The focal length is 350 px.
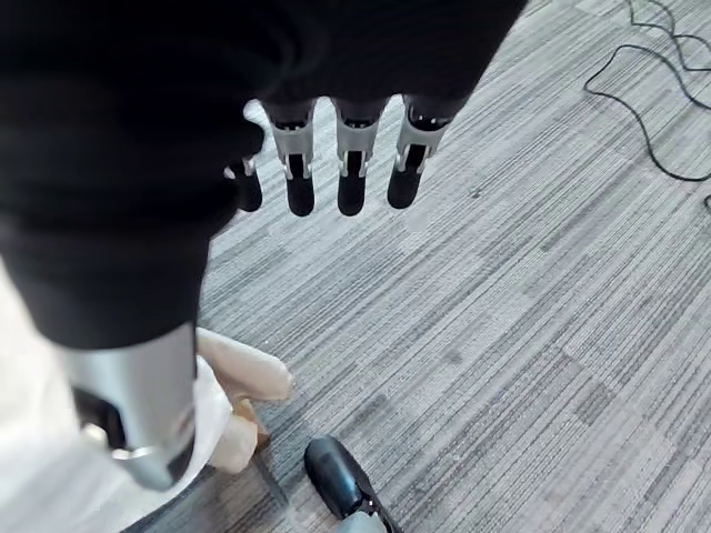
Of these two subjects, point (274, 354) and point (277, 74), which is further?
point (274, 354)

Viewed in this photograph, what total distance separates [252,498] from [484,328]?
49.4 centimetres

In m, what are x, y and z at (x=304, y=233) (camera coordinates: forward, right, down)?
(0.738, -0.091, -0.113)

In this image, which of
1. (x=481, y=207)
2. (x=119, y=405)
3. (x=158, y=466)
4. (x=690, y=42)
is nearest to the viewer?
(x=119, y=405)

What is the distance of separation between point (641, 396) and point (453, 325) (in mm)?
321

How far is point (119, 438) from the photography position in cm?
14.5

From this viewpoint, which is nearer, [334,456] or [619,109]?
[334,456]

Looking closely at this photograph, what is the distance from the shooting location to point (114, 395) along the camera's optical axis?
0.421 feet

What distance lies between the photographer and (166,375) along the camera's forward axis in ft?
0.445

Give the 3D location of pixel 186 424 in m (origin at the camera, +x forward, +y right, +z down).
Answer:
(0.167, -0.077, 0.066)

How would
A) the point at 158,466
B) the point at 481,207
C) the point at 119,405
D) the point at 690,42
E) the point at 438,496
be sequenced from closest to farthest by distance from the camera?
the point at 119,405, the point at 158,466, the point at 438,496, the point at 481,207, the point at 690,42

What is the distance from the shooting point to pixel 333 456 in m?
0.560

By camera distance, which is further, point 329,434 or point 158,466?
point 329,434

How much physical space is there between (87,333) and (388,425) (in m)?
0.557

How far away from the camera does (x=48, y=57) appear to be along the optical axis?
0.062 meters

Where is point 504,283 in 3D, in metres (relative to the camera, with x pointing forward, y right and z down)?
(0.672, 0.303, -0.005)

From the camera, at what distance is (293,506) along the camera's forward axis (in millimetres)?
563

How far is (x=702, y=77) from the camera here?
2.904 feet

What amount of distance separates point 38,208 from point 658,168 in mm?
1057

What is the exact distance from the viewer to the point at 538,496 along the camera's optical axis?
1.779 ft

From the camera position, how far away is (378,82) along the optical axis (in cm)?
6.3

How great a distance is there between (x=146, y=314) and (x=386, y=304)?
58.3 centimetres

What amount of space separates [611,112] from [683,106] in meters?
0.194
